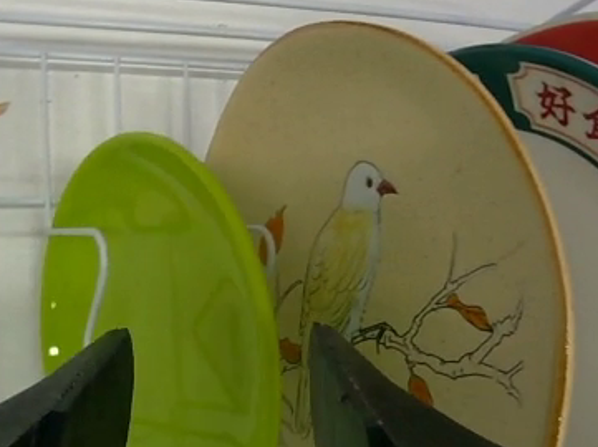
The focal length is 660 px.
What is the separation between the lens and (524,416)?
0.148 m

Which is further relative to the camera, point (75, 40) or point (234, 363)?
point (75, 40)

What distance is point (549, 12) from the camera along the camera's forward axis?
412mm

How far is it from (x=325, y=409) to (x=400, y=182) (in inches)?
3.53

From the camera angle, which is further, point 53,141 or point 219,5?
point 219,5

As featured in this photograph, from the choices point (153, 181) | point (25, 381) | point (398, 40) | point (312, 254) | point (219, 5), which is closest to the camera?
point (398, 40)

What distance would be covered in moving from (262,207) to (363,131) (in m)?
0.066

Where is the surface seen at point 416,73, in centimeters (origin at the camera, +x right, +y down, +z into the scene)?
(3.0, -3.8, 17.2)

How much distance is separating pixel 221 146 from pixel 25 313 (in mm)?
114

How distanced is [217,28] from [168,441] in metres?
0.203

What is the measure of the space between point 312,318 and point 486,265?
0.284ft

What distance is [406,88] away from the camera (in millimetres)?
179

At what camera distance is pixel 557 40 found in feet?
0.764

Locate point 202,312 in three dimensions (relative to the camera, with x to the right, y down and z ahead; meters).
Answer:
(-0.029, 0.026, 0.192)

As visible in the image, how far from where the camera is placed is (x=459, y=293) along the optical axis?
17.3 cm

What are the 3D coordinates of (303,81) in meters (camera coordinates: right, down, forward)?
(0.001, -0.047, 0.222)

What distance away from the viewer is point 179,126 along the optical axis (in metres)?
0.313

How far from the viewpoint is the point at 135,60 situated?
30.2 cm

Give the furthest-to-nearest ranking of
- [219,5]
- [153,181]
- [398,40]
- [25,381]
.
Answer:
[219,5] → [25,381] → [153,181] → [398,40]

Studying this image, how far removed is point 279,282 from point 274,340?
78 mm

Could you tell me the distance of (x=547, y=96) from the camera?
0.217 meters

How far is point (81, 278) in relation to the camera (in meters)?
0.238

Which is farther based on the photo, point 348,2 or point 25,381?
point 348,2
